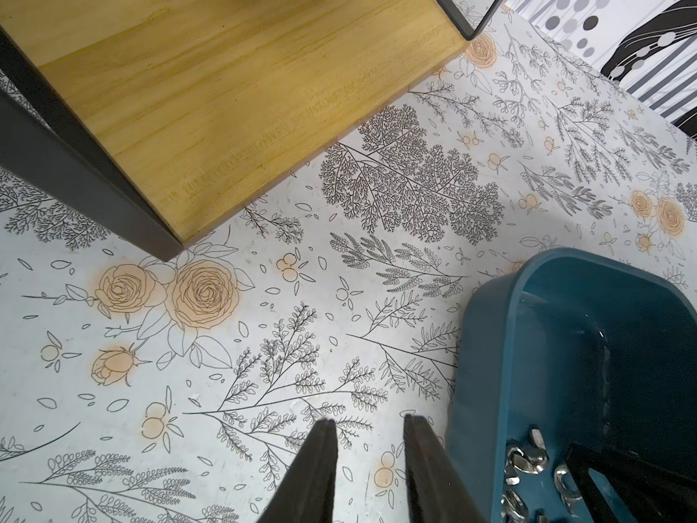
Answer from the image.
Point (526,272) is how far from the camera?
0.156 m.
0.4 m: is point (173,288) farther than that from the camera?
No.
Less than 0.2 m from the camera: is that where point (428,428) is?
Yes.
how far is it point (78,401) to point (340,504)
0.153 m.
i need the depth for point (78,401)
0.160 m.
